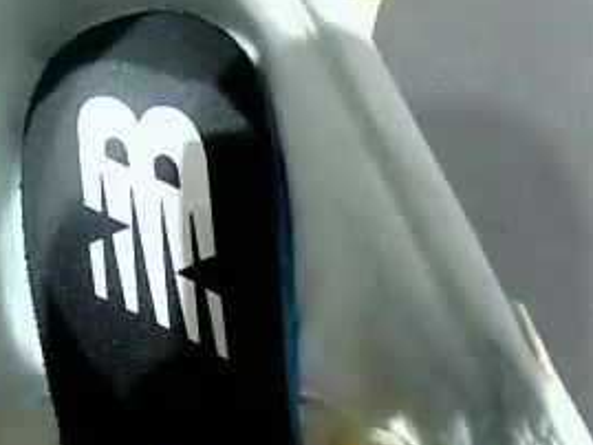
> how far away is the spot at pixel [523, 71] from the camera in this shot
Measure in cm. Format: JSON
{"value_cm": 14.8}
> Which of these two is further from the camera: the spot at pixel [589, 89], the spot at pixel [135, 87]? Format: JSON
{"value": "spot at pixel [589, 89]"}
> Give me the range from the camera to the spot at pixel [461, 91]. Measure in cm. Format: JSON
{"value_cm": 14.5}
